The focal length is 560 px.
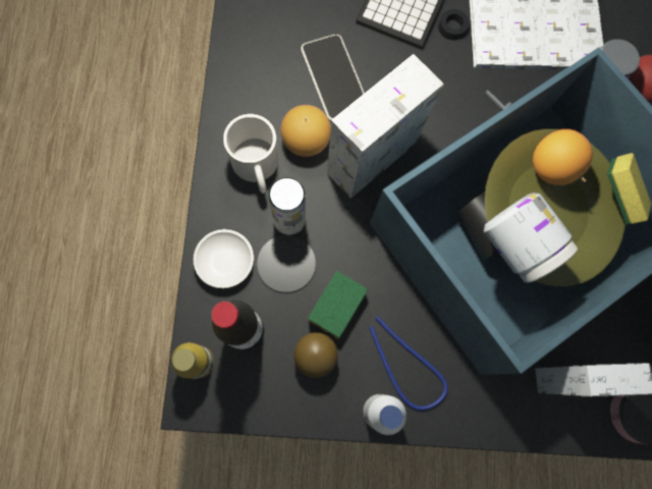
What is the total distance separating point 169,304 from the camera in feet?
5.183

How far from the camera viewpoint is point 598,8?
1.032m

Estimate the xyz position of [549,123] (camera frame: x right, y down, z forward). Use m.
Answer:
(0.394, -0.213, 0.987)

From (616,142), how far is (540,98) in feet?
0.531

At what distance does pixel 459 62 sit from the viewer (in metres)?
1.013

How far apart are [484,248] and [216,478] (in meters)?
1.013

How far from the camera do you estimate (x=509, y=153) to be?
835mm

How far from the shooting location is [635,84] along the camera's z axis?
0.956 metres

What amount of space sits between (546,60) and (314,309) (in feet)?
2.005

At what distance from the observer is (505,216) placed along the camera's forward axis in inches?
29.09

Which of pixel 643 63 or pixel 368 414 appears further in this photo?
pixel 643 63

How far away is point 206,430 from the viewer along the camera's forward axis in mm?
851

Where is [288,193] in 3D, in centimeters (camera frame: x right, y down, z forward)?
(-5.3, -7.4, 80.3)

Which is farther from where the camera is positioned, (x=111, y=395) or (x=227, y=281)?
(x=111, y=395)

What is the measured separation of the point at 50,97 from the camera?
171.6cm

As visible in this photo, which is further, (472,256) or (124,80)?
(124,80)

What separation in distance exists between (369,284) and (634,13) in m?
0.723
